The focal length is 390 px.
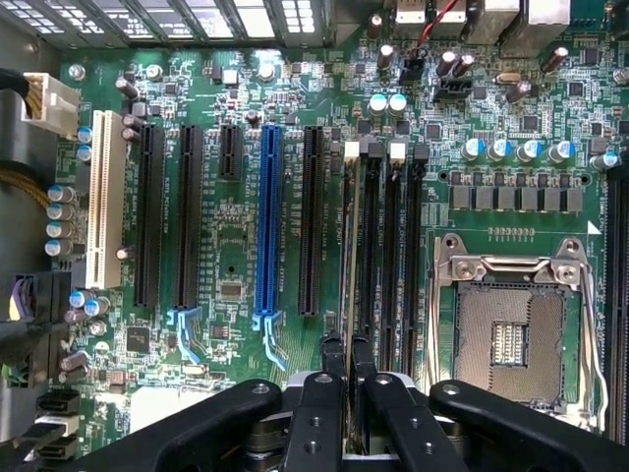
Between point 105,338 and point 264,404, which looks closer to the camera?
point 264,404

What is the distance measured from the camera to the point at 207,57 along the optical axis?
0.196m

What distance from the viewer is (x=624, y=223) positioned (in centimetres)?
17.8

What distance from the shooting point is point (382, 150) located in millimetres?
171

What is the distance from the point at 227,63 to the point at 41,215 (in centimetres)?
12.3

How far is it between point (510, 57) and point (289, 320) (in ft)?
0.546

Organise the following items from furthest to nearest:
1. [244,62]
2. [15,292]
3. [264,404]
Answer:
[244,62] → [15,292] → [264,404]

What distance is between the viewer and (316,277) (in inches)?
7.31

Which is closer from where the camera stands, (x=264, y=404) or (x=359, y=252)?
(x=264, y=404)

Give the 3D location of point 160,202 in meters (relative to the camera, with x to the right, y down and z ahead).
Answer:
(-0.077, -0.019, 0.194)

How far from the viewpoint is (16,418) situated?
190 mm

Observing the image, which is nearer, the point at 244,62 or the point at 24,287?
the point at 24,287

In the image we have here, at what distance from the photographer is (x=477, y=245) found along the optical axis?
0.184 m

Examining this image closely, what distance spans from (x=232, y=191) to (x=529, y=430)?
156 mm

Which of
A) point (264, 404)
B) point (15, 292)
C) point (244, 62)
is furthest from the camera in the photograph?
point (244, 62)

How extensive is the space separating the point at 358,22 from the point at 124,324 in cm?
19.2

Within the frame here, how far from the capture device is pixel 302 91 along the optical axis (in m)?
0.192

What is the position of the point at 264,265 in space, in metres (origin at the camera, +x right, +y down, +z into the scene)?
(-0.023, 0.012, 0.184)

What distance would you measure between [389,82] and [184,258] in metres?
0.133

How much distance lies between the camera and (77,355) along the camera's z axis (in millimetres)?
193

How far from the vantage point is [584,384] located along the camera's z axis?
17.9 centimetres

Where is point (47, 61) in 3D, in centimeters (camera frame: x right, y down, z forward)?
(-13.7, -9.2, 19.7)

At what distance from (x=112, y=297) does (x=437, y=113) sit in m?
0.187
